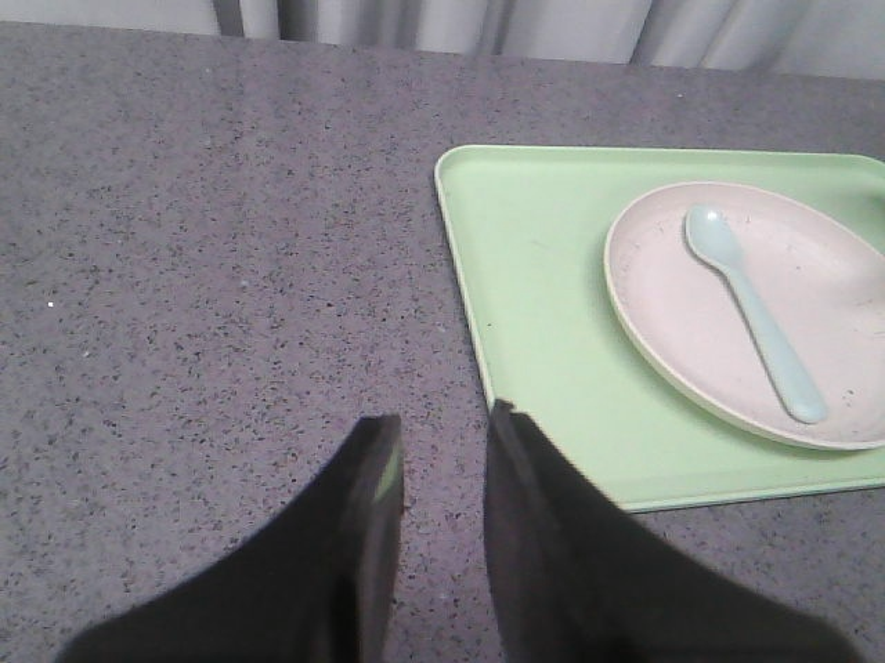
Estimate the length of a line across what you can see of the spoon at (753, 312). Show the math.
True span ≈ 15.8 cm
Edges: (692, 207), (818, 422)
Span in pixels = √((818 − 692)² + (422 − 207)²) = 249 px
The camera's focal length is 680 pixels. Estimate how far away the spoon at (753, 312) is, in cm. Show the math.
Distance from the camera = focal length × true span ÷ span in pixels = 680 × 15.8 ÷ 249 = 43.1 cm
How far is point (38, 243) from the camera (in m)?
0.371
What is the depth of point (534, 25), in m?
0.575
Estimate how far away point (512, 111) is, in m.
0.528
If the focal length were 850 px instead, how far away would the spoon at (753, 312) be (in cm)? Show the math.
Distance from the camera = focal length × true span ÷ span in pixels = 850 × 15.8 ÷ 249 = 53.9 cm
